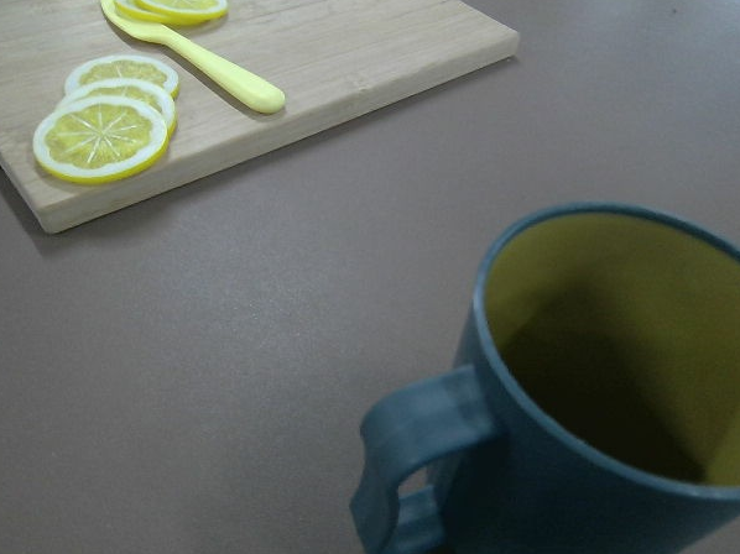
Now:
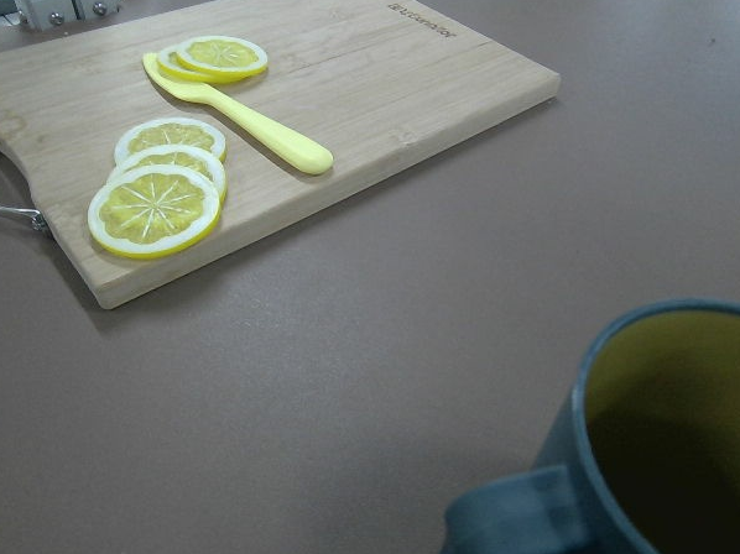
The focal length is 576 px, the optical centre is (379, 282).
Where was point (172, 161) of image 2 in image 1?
[122, 94]
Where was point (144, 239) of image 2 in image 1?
[88, 164]
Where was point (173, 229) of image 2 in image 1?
[119, 156]
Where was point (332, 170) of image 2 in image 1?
[284, 110]
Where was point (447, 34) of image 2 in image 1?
out of view
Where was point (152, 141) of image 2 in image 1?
[104, 76]
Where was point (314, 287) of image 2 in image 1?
[261, 220]
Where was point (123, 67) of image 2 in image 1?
[80, 7]
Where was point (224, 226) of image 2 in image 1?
[172, 158]
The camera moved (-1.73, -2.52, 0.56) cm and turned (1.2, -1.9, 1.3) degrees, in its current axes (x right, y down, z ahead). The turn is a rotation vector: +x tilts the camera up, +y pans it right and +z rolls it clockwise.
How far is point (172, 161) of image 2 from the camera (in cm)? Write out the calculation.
Match in image 1: (122, 94)
Lens distortion: small
With the camera's turn undone = (122, 94) rotated by (-1.2, 1.9, -1.3) degrees = (142, 115)
Disparity in y = 115 − 161 = -46 px
Pixels from centre = 115 − 282 = -167 px
Depth = (focal length × move down − pixels from centre × move ahead) / disparity = (576 × (-2.52) − (-167) × 0.56) / (-46) = (-1451.52 − (-93.52)) / (-46) = -1358 / (-46) = 29.5 cm
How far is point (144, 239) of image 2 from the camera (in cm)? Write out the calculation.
Match in image 1: (88, 164)
Lens distortion: small
With the camera's turn undone = (88, 164) rotated by (-1.2, 1.9, -1.3) degrees = (110, 185)
Disparity in y = 185 − 239 = -54 px
Pixels from centre = 185 − 282 = -97 px
Depth = (focal length × move down − pixels from centre × move ahead) / disparity = (576 × (-2.52) − (-97) × 0.56) / (-54) = (-1451.52 − (-54.32)) / (-54) = -1397.2 / (-54) = 25.9 cm
